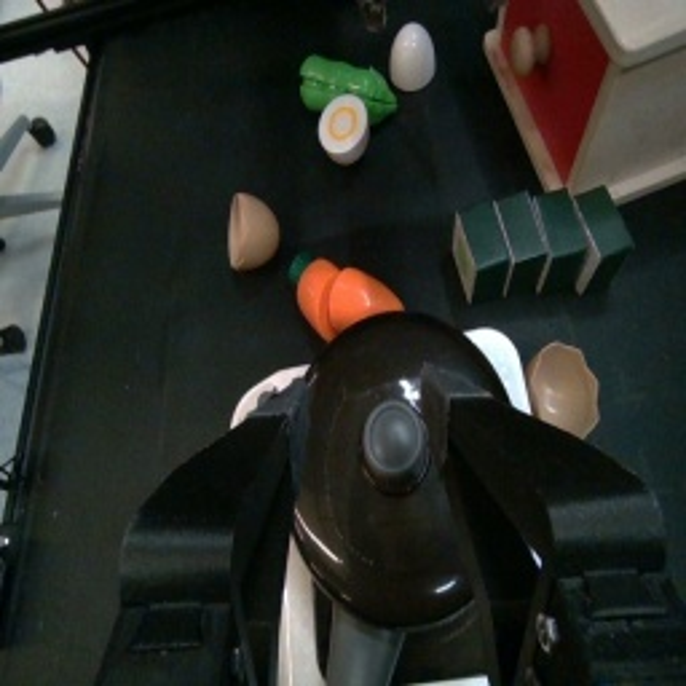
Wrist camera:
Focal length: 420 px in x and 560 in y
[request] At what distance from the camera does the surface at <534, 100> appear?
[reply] Approx. 31.0 centimeters
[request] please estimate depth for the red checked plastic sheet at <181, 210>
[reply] I don't see the red checked plastic sheet anywhere in the frame.
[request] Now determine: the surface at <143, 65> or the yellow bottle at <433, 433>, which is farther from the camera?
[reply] The camera can't see the yellow bottle from here.
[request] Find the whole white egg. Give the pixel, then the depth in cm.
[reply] <414, 54>, 34.4 centimeters
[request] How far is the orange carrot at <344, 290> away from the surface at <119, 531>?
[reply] Approx. 19.3 centimeters
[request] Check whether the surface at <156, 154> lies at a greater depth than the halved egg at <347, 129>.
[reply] Yes
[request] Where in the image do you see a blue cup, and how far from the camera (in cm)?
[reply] No blue cup in view, so I can't say.
